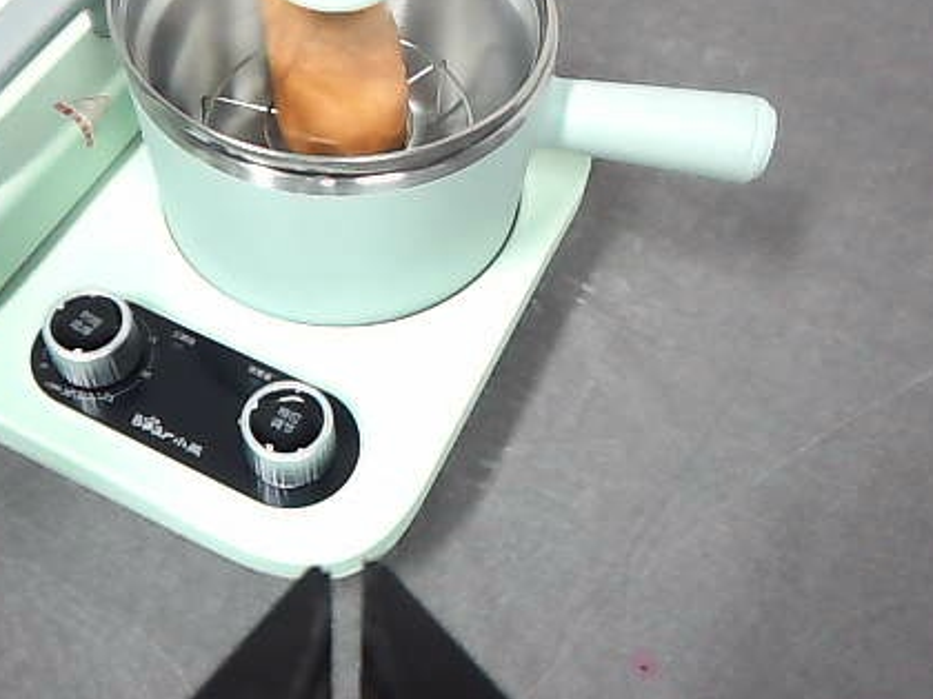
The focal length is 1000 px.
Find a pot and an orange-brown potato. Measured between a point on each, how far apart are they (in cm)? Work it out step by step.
Pot: at (316, 238), depth ~ 34.6 cm
Orange-brown potato: at (336, 63), depth ~ 34.8 cm
Difference in the image plane ~ 6.1 cm
Depth difference = 34.8 - 34.6 = 0.2 cm
Straight-line distance = sqrt(difference in the image plane**2 + depth difference**2) = sqrt(6.1**2 + 0.2**2) = 6.1 cm
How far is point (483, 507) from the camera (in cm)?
41.3
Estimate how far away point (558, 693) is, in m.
0.37
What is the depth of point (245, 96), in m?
0.41
